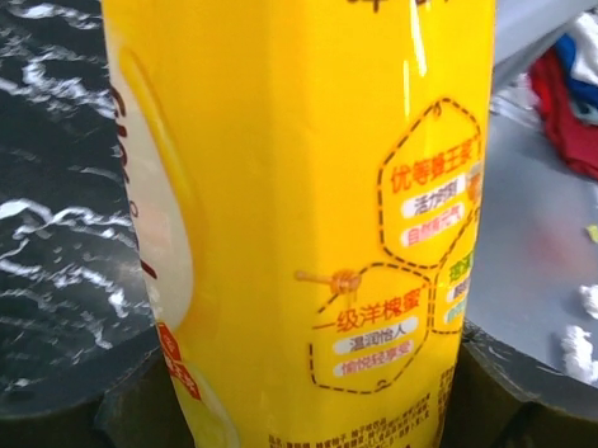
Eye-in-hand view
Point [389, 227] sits 6.6 cm from the camera.
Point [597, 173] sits 77.5 cm from the camera.
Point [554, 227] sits 66.8 cm from the camera.
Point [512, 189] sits 67.1 cm from the camera.
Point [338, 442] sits 7.9 cm from the camera.
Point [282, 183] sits 6.2 cm from the camera.
